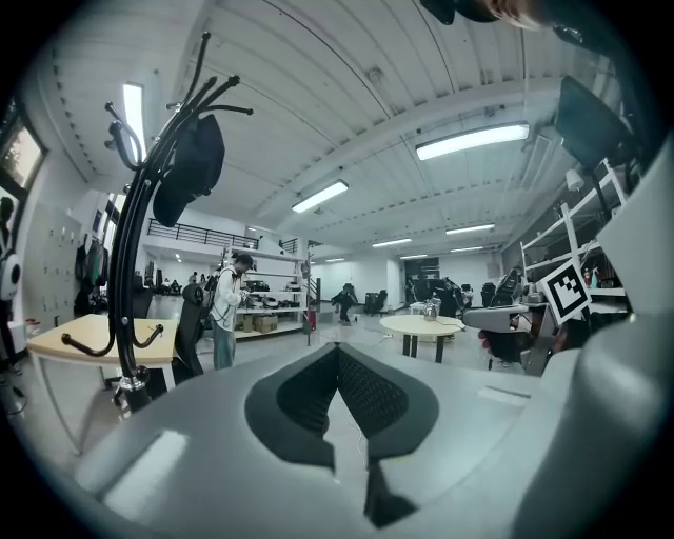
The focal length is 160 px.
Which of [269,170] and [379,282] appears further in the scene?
[379,282]

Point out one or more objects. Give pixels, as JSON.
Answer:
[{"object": "stand", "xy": [131, 274]}]

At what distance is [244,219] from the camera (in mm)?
3299

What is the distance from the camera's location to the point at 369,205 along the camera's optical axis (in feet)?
10.59

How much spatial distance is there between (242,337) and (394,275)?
501.4 cm

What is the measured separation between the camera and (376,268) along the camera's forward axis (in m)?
5.54

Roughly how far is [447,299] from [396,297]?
2.85 metres

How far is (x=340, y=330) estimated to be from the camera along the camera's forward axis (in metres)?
3.98

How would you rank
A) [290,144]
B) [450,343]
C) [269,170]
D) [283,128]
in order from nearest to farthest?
1. [283,128]
2. [290,144]
3. [269,170]
4. [450,343]

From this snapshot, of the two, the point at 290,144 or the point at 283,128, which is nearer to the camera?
the point at 283,128

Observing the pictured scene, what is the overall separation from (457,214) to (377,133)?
3.10m

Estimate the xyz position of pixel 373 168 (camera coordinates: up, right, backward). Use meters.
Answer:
(1.464, 0.559, -2.115)

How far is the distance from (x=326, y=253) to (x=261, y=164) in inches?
153.19

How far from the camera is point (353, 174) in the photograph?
2.26 meters

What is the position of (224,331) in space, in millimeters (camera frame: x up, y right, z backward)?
(-694, -1202, -1460)

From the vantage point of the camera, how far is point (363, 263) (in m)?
5.68

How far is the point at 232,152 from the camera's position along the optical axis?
163.8 cm

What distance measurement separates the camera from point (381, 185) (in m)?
2.52
